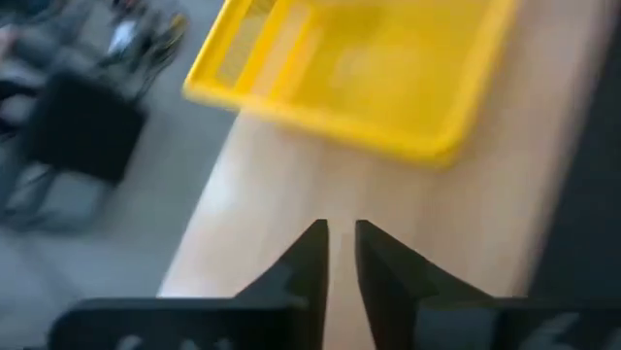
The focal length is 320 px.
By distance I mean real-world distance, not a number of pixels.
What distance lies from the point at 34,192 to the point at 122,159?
78.6 cm

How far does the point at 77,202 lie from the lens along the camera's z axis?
250.2cm

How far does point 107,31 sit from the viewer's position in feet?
9.957

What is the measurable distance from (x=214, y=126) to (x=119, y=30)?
1877 millimetres

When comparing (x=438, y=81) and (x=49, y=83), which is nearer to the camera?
(x=438, y=81)

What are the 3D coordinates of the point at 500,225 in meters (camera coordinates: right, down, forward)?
(0.077, 0.019, 0.128)

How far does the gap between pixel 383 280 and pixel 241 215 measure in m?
0.142

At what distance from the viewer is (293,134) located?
0.200 meters

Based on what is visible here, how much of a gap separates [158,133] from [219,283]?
2282mm

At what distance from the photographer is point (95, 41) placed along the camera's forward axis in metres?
2.968

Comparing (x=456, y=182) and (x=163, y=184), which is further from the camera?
(x=163, y=184)

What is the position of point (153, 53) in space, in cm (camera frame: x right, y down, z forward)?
(-133.3, -103.6, 260.6)

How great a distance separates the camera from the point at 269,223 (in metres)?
0.189

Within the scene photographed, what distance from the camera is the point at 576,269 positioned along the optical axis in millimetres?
112

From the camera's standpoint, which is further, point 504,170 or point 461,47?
point 461,47

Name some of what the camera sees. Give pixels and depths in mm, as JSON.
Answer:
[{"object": "yellow basket", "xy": [359, 68], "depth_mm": 187}, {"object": "bare board", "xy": [273, 185], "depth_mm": 196}]

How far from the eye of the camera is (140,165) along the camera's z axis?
2194mm

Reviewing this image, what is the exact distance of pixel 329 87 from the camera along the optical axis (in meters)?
0.194
